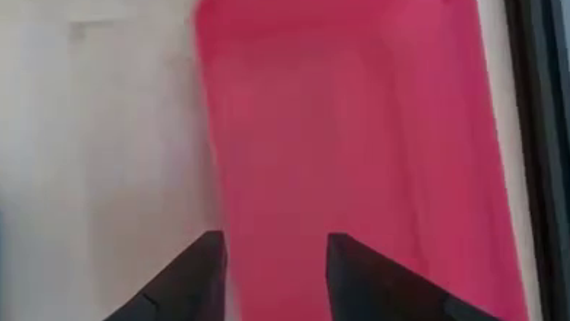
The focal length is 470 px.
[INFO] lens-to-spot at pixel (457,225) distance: 0.25 meters
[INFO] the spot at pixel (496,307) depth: 0.23 meters
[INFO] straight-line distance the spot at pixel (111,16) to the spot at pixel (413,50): 0.17 meters
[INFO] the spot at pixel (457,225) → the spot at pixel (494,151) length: 0.05 meters
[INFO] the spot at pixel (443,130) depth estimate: 0.25 meters
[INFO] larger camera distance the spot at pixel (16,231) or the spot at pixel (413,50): the spot at pixel (413,50)
